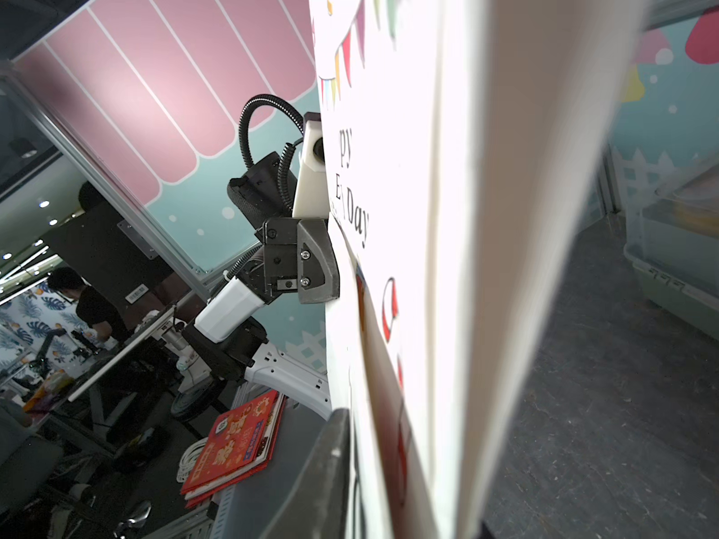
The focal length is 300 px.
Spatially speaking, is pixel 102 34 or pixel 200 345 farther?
pixel 102 34

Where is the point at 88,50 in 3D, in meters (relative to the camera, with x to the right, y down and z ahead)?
(-0.514, -0.390, 0.596)

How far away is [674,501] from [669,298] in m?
0.28

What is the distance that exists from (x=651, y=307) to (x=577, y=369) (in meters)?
0.18

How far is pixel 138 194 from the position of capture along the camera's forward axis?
703 millimetres

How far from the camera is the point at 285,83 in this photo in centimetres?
63.8

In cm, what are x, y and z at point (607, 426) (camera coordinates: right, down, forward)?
(38.2, 22.5, 44.5)

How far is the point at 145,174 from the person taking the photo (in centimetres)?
68.8

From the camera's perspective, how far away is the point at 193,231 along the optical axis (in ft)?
2.44

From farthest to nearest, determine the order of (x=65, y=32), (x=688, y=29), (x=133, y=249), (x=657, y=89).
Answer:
(x=133, y=249), (x=65, y=32), (x=657, y=89), (x=688, y=29)

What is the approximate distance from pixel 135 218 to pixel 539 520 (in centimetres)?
91.9

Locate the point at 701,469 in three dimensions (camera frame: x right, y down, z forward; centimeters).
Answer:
(43.2, 23.5, 36.0)

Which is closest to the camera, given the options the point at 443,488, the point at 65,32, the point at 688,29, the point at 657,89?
the point at 443,488

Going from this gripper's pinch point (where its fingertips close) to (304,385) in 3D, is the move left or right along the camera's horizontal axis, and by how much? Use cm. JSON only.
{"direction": "left", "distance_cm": 10.6}

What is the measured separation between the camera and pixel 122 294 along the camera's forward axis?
0.81 m

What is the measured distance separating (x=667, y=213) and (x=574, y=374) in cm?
28.5

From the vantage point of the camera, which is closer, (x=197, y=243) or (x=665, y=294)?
(x=665, y=294)

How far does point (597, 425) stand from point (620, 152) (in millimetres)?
597

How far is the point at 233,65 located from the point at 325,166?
1.792 feet

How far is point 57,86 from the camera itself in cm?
61.4

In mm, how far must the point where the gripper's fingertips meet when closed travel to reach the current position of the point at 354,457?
11

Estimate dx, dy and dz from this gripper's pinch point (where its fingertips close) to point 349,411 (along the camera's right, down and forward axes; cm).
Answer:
(-1.0, -0.4, 0.6)

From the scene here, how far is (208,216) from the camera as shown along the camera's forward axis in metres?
0.73

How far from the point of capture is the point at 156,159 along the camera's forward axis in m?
0.68

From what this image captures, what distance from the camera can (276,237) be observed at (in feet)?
0.88

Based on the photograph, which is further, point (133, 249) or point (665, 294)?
point (133, 249)

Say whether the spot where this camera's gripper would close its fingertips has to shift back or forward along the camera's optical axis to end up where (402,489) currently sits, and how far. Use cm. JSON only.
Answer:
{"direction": "back", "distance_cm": 1.9}
